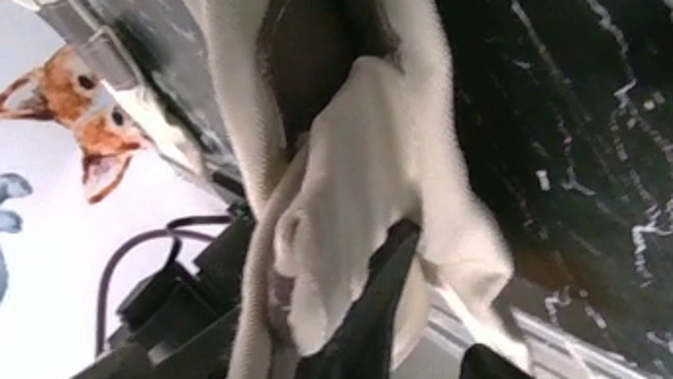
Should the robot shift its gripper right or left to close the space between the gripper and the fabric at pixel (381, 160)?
right
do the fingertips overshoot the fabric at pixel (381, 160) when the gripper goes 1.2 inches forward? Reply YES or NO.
NO
